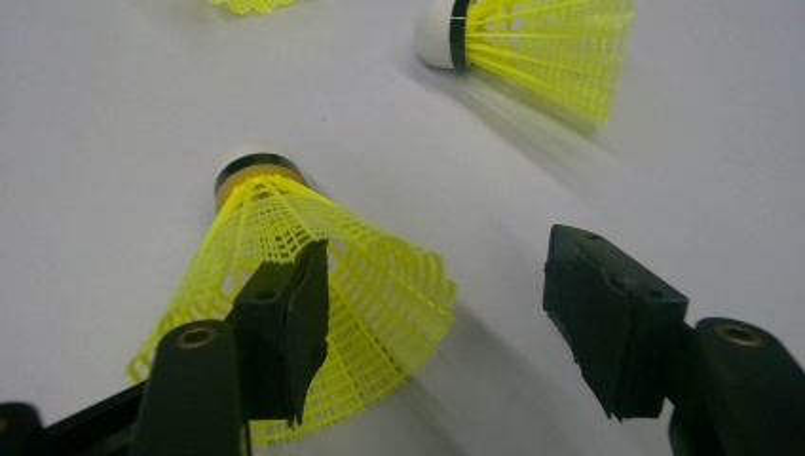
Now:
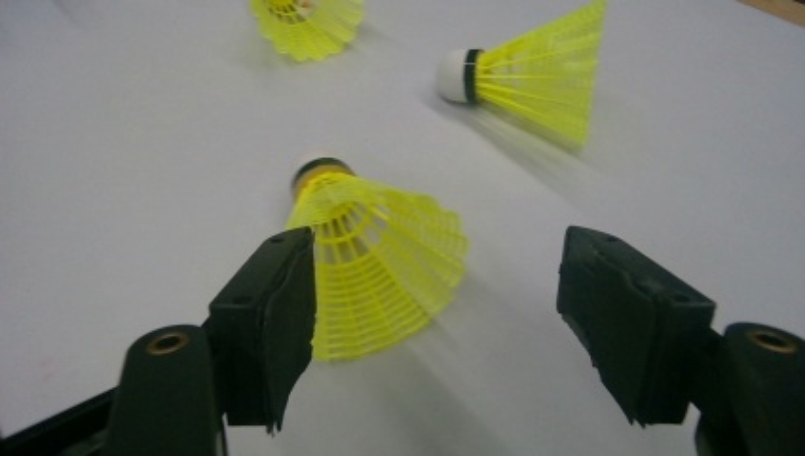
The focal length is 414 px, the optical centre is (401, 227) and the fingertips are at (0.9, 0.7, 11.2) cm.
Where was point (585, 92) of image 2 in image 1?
[611, 57]
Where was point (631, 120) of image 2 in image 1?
[655, 90]
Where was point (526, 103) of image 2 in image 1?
[531, 71]
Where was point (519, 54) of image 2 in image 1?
[522, 4]
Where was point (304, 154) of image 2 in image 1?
[237, 144]
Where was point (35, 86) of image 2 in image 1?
out of view
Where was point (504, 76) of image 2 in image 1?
[502, 35]
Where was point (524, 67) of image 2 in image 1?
[529, 22]
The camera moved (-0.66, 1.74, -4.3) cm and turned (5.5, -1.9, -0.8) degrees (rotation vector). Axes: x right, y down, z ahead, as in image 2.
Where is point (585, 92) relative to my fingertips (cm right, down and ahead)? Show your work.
Match in image 1: (611, 57)
Lens distortion: small
With the camera's turn undone = (611, 57) rotated by (-5.5, 1.9, 0.8) degrees = (623, 102)
Disparity in x = 623 - 585 = 38 px
Pixels from centre = 623 - 401 = 222 px
Depth = (focal length * move right - pixels from centre * move ahead) / disparity = (414 * (-0.66) - 222 * (-4.3)) / 38 = (-273.24 - (-954.6)) / 38 = 681.36 / 38 = 17.9 cm
Right of the camera = (x - centre x) * depth / focal length = (585 - 401) * 17.9 / 414 = 8.0 cm
Down from the camera = (y - centre y) * depth / focal length = (92 - 227) * 17.9 / 414 = -5.8 cm
From the fingertips = (right, down, depth) - fingertips = (8.0, -5.8, 17.9) - (0.9, 0.7, 11.2) = (7.1, -6.5, 6.7) cm
Between the fingers? no
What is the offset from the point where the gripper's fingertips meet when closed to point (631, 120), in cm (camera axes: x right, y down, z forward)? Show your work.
Match in image 1: (655, 90)
Lens distortion: small
With the camera's turn undone = (655, 90) rotated by (-5.5, 1.9, 0.8) degrees = (669, 134)
Disparity in x = 669 - 631 = 38 px
Pixels from centre = 669 - 401 = 268 px
Depth = (focal length * move right - pixels from centre * move ahead) / disparity = (414 * (-0.66) - 268 * (-4.3)) / 38 = (-273.24 - (-1152.4)) / 38 = 879.16 / 38 = 23.1 cm
Right of the camera = (x - centre x) * depth / focal length = (631 - 401) * 23.1 / 414 = 12.8 cm
Down from the camera = (y - centre y) * depth / focal length = (120 - 227) * 23.1 / 414 = -6.0 cm
From the fingertips = (right, down, depth) - fingertips = (12.8, -6.0, 23.1) - (0.9, 0.7, 11.2) = (11.9, -6.7, 11.9) cm
Between the fingers? no
